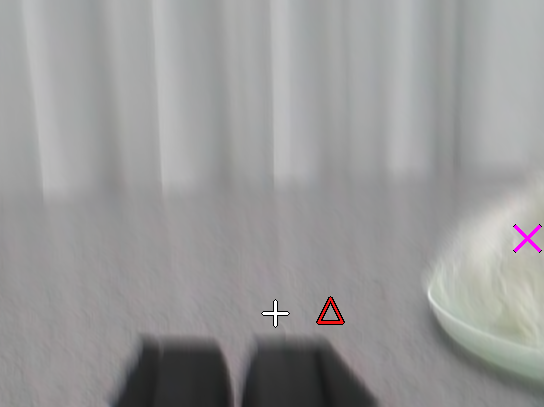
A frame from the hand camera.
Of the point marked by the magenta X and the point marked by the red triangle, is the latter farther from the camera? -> Yes
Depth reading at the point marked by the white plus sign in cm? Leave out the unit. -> 45
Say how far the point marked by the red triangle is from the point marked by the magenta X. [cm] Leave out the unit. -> 13
